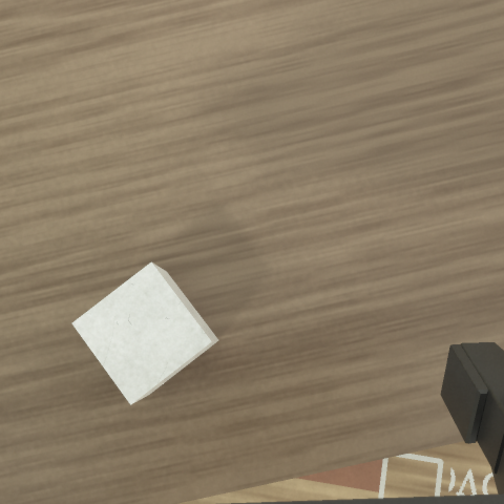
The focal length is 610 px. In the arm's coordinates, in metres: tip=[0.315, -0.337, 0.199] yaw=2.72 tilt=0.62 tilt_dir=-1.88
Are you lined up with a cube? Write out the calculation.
Cube: at (145, 332)
Spot straight below the gripper: (222, 356)
Gap right in the picture ~ -0.022 m
Gap up in the picture ~ 0.010 m
Picture right, in the arm's axes = (cos(yaw), sin(yaw)) = (cos(2.72), sin(2.72)) = (-0.912, 0.409)
Picture up, in the arm's axes = (-sin(yaw), cos(yaw)) = (-0.409, -0.912)
Move = gap right * picture right + gap up * picture up = -0.022 * (-0.912, 0.409) + 0.010 * (-0.409, -0.912) = (0.016, -0.018) m
Goal = tip + move = (0.315, -0.337) + (0.016, -0.018) = (0.331, -0.355) m
Distance to move = sqrt(0.016**2 + (-0.018)**2) = 0.024 m
Lined up (within 0.02 m)? 0.024 >= 0.02, so no
